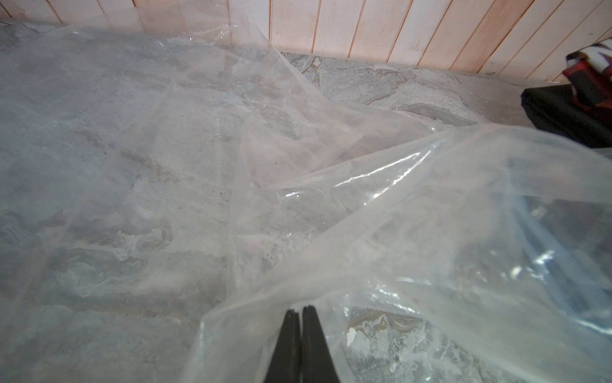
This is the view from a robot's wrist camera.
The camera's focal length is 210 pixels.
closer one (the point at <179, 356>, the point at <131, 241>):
the point at <179, 356>
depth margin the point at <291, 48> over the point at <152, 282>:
8.0 in
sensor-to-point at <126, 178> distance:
8.2 in
